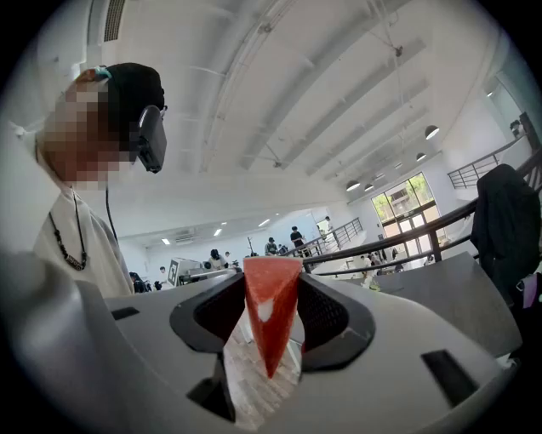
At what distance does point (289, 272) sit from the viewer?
88 mm

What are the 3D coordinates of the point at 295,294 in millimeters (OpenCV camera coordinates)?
(17, 55, 83)

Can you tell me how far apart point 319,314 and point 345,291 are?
2.1 cm

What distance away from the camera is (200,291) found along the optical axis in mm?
62

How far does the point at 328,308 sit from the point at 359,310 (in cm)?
1.8

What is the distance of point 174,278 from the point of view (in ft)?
0.69

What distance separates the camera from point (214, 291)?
2.56 inches

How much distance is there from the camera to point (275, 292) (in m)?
0.07

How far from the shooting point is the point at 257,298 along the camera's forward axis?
0.239 feet

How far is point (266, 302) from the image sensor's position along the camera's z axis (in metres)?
0.07

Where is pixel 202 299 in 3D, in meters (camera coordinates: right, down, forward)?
(-0.036, 0.043, 0.057)

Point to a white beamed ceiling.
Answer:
(298,101)

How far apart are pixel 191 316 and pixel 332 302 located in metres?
0.07

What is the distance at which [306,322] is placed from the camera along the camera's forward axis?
0.250ft
